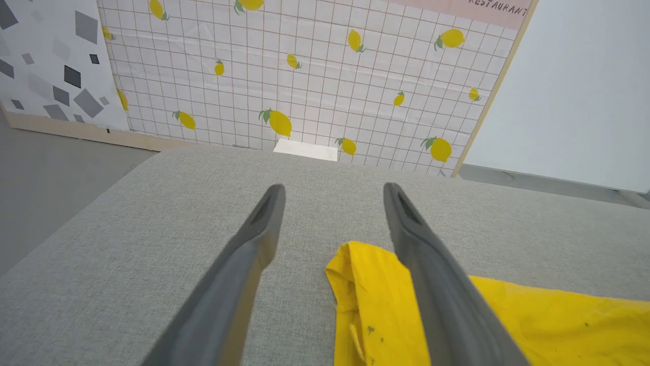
Question: At what distance from the camera does the point at x=430, y=52 appear?
Answer: 74.1 cm

Question: Say which is more distant from the camera: the point at x=487, y=98 or the point at x=71, y=238.
Answer: the point at x=487, y=98

Question: I'd like to know which is nearer the camera: the point at x=143, y=308 or the point at x=588, y=154.
Answer: the point at x=143, y=308

Question: What distance is the point at x=460, y=301 from the camera at?
Answer: 6.1 cm

Question: How far is the point at x=487, y=98 located from the point at x=430, y=52?
Answer: 25.6 cm

Question: Give the depth of the point at x=237, y=47 relative to the camera.
Answer: 75.8 cm

Question: how far is the point at x=143, y=308 from the point at x=237, y=47 in real life
Answer: 77.1 cm

